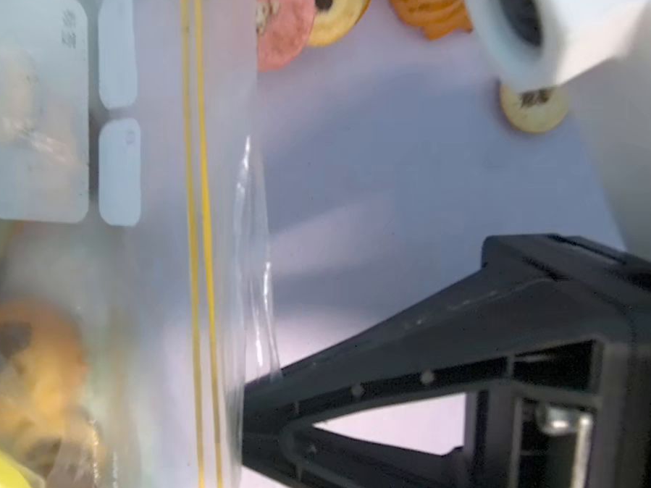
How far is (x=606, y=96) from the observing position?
0.111 m

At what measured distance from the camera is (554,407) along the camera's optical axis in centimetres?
9.7

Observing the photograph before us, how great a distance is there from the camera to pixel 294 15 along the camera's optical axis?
0.497ft

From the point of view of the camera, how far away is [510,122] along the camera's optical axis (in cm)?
20.6

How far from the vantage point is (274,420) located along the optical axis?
11.0cm

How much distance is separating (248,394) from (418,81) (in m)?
0.127

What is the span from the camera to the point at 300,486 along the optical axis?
111 millimetres

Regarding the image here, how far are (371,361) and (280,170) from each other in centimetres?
8.5

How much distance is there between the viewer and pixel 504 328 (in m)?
0.103

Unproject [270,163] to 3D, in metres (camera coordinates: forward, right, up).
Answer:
(0.171, -0.021, 0.026)

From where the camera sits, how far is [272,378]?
114 mm

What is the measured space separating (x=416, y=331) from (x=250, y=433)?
0.142 ft

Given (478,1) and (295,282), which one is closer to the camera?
(478,1)

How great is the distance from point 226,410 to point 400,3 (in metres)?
0.140

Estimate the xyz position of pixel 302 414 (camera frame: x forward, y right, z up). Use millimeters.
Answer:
(108, -6, -36)

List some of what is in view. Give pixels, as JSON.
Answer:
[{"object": "ziploc bag", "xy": [176, 239]}]
